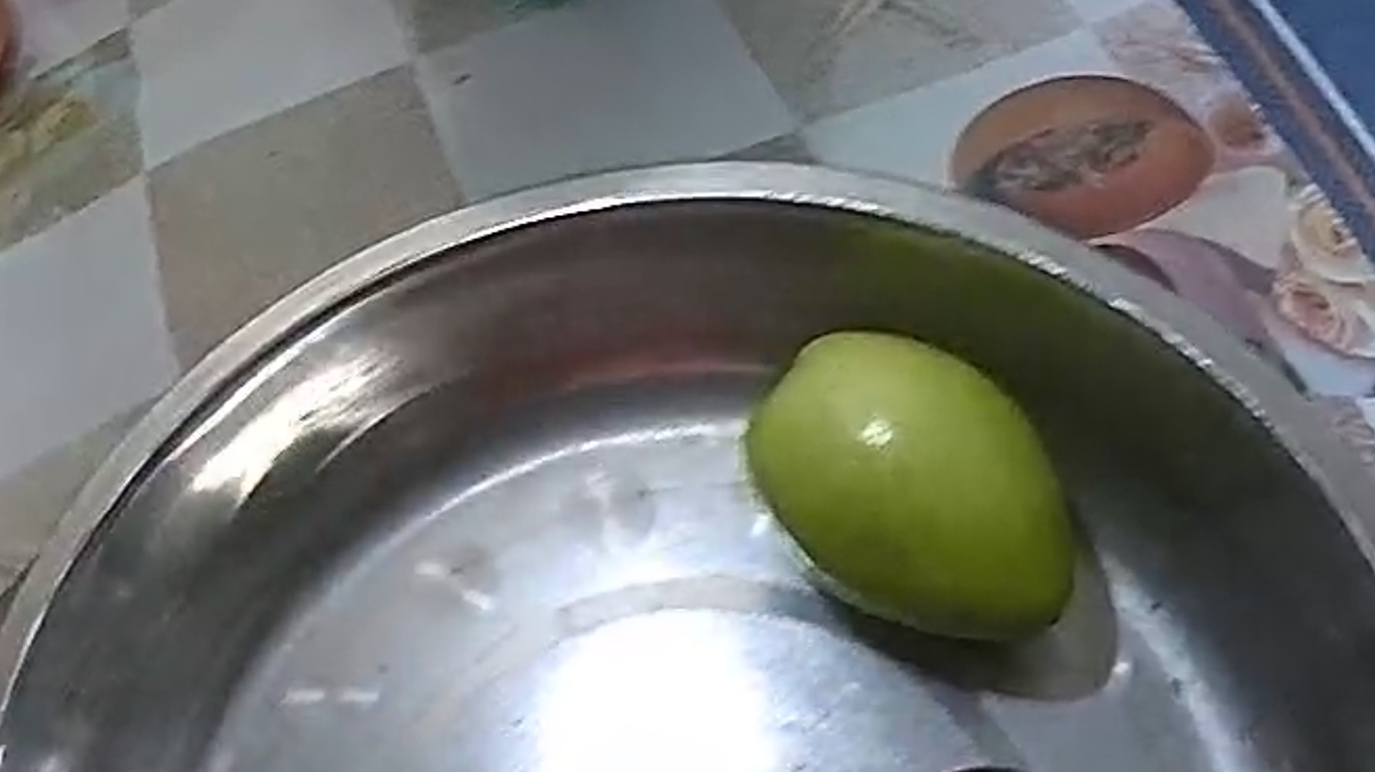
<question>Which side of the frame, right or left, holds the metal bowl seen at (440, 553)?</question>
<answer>left</answer>
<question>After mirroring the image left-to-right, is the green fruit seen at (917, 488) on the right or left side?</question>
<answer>left</answer>
